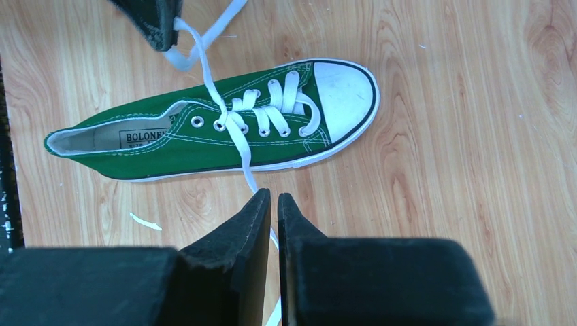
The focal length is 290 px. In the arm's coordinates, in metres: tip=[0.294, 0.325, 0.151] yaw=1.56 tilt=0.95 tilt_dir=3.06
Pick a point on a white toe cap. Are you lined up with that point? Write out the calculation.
White toe cap: pixel (347, 89)
Going straight down, the gripper lands at: (267, 189)
Error right in the image ~ 0.065 m
Error up in the image ~ 0.084 m
Image right, in the arm's axes = (cos(yaw), sin(yaw)) = (cos(1.56), sin(1.56)) = (0.011, 1.000)
Image up, in the arm's axes = (-sin(yaw), cos(yaw)) = (-1.000, 0.011)
Move = error right * image right + error up * image up = 0.065 * (0.011, 1.000) + 0.084 * (-1.000, 0.011) = (-0.083, 0.066) m
Target = tip + move = (0.294, 0.325) + (-0.083, 0.066) = (0.211, 0.391) m
Length of the move = sqrt((-0.083)**2 + 0.066**2) = 0.106 m
Lined up (within 0.02 m)? 0.106 >= 0.02, so no
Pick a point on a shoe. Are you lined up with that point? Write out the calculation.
Shoe: pixel (291, 111)
Going straight down, the gripper lands at: (267, 189)
Error right in the image ~ 0.018 m
Error up in the image ~ 0.065 m
Image right, in the arm's axes = (cos(yaw), sin(yaw)) = (cos(1.56), sin(1.56)) = (0.011, 1.000)
Image up, in the arm's axes = (-sin(yaw), cos(yaw)) = (-1.000, 0.011)
Move = error right * image right + error up * image up = 0.018 * (0.011, 1.000) + 0.065 * (-1.000, 0.011) = (-0.065, 0.019) m
Target = tip + move = (0.294, 0.325) + (-0.065, 0.019) = (0.229, 0.344) m
Length of the move = sqrt((-0.065)**2 + 0.019**2) = 0.068 m
Lined up (within 0.02 m)? 0.068 >= 0.02, so no
